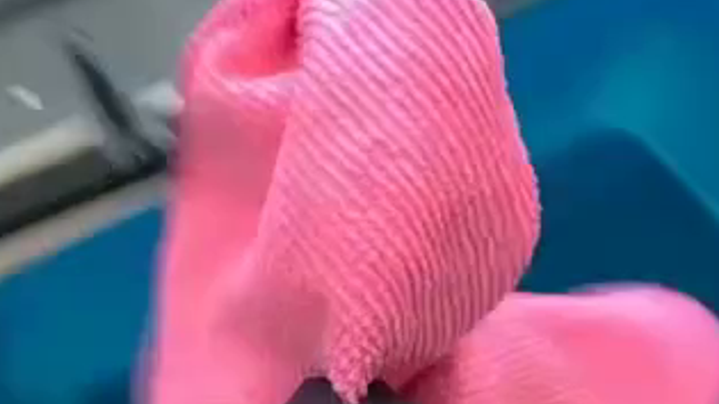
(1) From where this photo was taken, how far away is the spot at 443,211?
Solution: ~10.4 centimetres.
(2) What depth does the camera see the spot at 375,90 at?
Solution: ~10.3 centimetres.
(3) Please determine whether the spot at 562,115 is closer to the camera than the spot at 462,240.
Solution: No.
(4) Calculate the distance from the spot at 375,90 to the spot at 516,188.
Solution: ~2.5 centimetres.
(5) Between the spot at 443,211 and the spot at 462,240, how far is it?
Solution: ~0.6 centimetres.
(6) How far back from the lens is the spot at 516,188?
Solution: ~11.0 centimetres.
